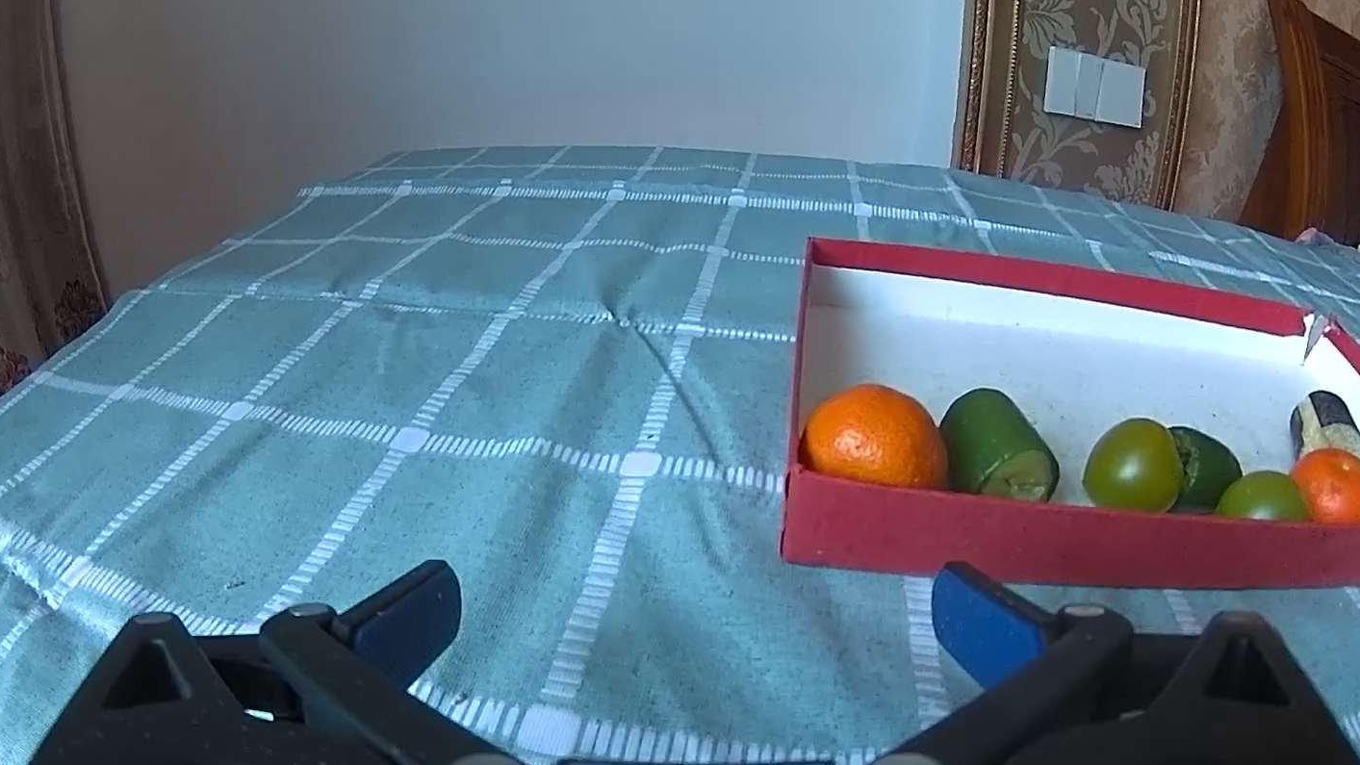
will need to grip the orange at <865, 432>, how wide is it
(in centimetres)
Answer: 3.9
Is the red box or is the orange at <865, 432> the farther one from the camera?
Answer: red box
What's the spatial distance between the red box at <936, 323> and the orange at <865, 432> in centimetres?
Answer: 16.6
